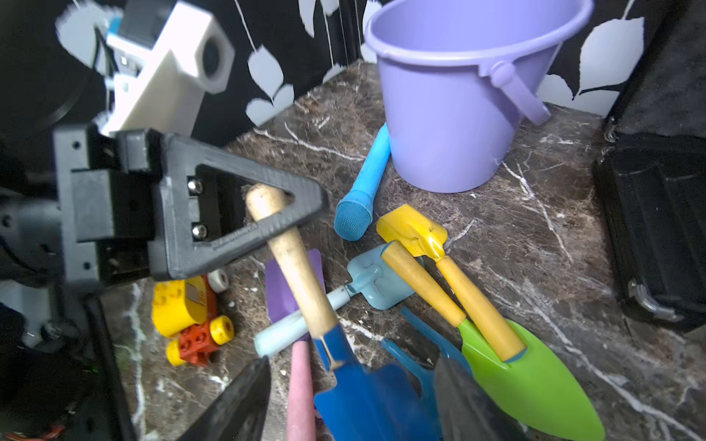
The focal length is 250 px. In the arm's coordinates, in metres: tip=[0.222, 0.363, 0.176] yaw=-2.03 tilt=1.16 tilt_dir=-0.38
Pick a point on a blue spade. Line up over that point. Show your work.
Blue spade: pixel (367, 396)
Spot straight below the gripper: (367, 389)
Gap right in the picture ≈ 0.000 m
Gap up in the picture ≈ -0.003 m
Picture right, in the arm's axes = (cos(yaw), sin(yaw)) = (cos(-2.03), sin(-2.03)) = (-0.443, -0.896)
Picture up, in the arm's axes = (-sin(yaw), cos(yaw)) = (0.896, -0.443)
Move = gap right × picture right + gap up × picture up = 0.000 × (-0.443, -0.896) + (-0.003) × (0.896, -0.443) = (-0.003, 0.001) m
New position = tip + move = (0.222, 0.363) + (-0.003, 0.001) = (0.219, 0.364) m
Distance to move = √((-0.003)² + 0.001²) = 0.003 m
Already lined up (within 0.02 m)? 0.003 < 0.02, so yes
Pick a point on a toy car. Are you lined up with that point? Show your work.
Toy car: pixel (187, 317)
Spot straight below the gripper: (367, 389)
Gap right in the picture ≈ -0.184 m
Gap up in the picture ≈ 0.068 m
Picture right, in the arm's axes = (cos(yaw), sin(yaw)) = (cos(-2.03), sin(-2.03)) = (-0.443, -0.896)
Picture up, in the arm's axes = (-sin(yaw), cos(yaw)) = (0.896, -0.443)
Move = gap right × picture right + gap up × picture up = -0.184 × (-0.443, -0.896) + 0.068 × (0.896, -0.443) = (0.142, 0.135) m
New position = tip + move = (0.222, 0.363) + (0.142, 0.135) = (0.364, 0.498) m
Distance to move = √(0.142² + 0.135²) = 0.196 m
Lined up (within 0.02 m)? 0.196 ≥ 0.02, so no
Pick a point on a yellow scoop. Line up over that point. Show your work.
Yellow scoop: pixel (413, 228)
Spot straight below the gripper: (367, 389)
Gap right in the picture ≈ 0.051 m
Gap up in the picture ≈ 0.167 m
Picture right, in the arm's axes = (cos(yaw), sin(yaw)) = (cos(-2.03), sin(-2.03)) = (-0.443, -0.896)
Picture up, in the arm's axes = (-sin(yaw), cos(yaw)) = (0.896, -0.443)
Move = gap right × picture right + gap up × picture up = 0.051 × (-0.443, -0.896) + 0.167 × (0.896, -0.443) = (0.127, -0.120) m
New position = tip + move = (0.222, 0.363) + (0.127, -0.120) = (0.349, 0.243) m
Distance to move = √(0.127² + (-0.120)²) = 0.175 m
Already lined up (within 0.02 m)? 0.175 ≥ 0.02, so no
